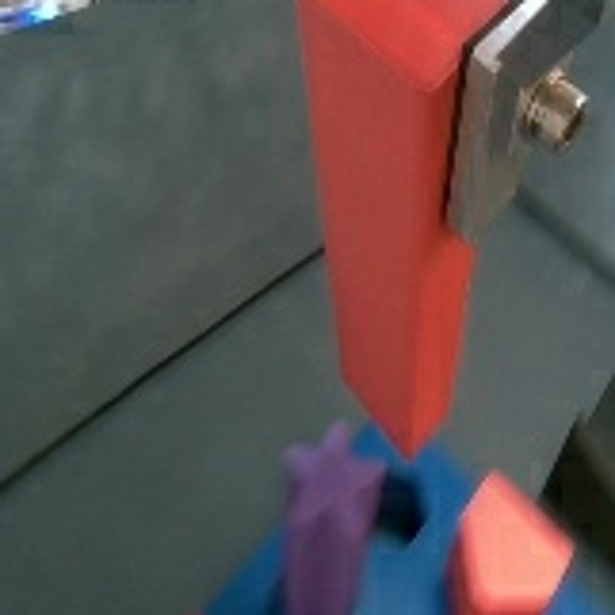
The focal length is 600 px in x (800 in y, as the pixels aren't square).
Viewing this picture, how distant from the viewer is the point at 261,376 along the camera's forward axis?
0.484 meters

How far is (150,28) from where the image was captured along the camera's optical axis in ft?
1.543

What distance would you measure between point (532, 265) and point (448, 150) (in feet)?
1.635

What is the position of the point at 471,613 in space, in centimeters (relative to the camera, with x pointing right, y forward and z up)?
(8.4, 30.4, -11.6)

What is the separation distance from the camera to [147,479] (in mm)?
430

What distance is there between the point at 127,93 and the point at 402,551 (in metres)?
0.318

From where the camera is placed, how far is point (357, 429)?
18.19 inches

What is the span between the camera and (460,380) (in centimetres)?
49.3

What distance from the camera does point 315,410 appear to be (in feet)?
1.541

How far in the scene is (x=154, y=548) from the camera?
1.327ft

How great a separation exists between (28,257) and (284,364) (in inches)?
7.62

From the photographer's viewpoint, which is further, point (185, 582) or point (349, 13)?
point (185, 582)

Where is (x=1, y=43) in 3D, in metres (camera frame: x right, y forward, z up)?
(-0.206, 0.415, 0.134)

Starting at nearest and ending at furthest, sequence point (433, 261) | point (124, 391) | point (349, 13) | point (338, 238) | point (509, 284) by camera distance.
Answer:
point (349, 13) < point (433, 261) < point (338, 238) < point (124, 391) < point (509, 284)

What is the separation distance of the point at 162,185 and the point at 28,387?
0.472 feet

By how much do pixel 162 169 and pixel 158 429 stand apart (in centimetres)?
14.9

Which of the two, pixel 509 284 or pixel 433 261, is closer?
pixel 433 261

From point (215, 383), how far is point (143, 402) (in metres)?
0.054

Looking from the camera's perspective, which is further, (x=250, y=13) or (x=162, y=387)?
(x=250, y=13)

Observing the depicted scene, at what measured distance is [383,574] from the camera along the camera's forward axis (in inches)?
13.79

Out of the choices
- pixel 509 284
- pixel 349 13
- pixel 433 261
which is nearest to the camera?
pixel 349 13

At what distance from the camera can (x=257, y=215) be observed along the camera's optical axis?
0.521 metres

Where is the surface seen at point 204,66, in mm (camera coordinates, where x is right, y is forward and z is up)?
(-84, 494, 149)
